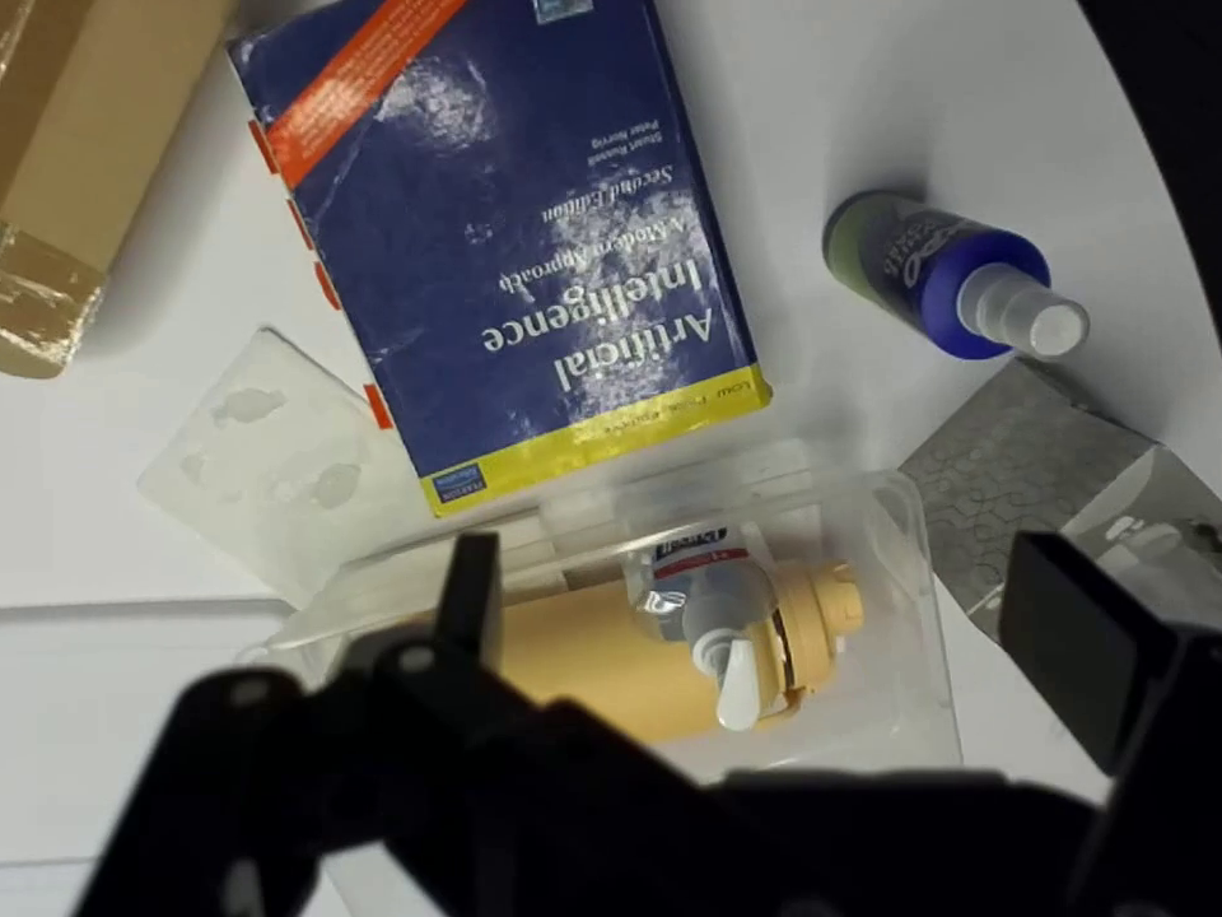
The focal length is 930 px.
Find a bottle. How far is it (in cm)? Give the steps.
Position in the image: (942, 269)
Edge pixels: (935, 344), (976, 223)
Size in the image = sqrt((976 - 935)^2 + (344 - 223)^2) = 128 px
True size ≈ 4.8 cm
Depth = focal length * true size / size in the image = 930 * 4.8 / 128 = 34.9 cm
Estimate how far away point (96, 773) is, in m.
0.587
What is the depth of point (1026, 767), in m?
0.631
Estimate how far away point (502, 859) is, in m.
0.098
